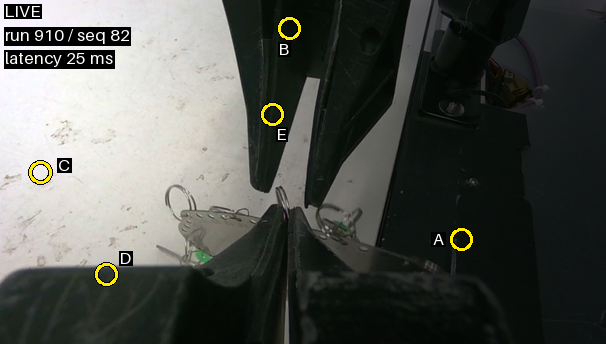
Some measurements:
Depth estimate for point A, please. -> 29.1 centimeters
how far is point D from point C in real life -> 37.2 centimeters
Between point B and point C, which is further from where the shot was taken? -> point C
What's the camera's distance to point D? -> 3.2 centimeters
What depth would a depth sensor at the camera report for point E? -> 15.0 centimeters
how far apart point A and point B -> 24.3 centimeters
